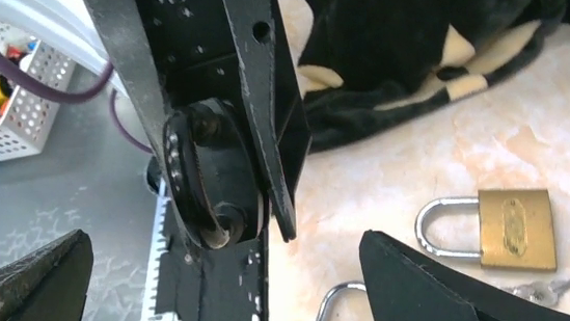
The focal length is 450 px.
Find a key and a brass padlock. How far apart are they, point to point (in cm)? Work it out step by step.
Key: at (548, 293), depth ≈ 32.7 cm
Brass padlock: at (518, 246), depth ≈ 34.1 cm
Difference across the image ≈ 3.5 cm
Depth difference = 34.1 − 32.7 = 1.4 cm
Total distance = √(difference across the image² + depth difference²) = √(3.5² + 1.4²) = 3.8 cm
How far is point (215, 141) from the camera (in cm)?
16.4
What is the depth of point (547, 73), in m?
0.420
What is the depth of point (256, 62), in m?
0.178
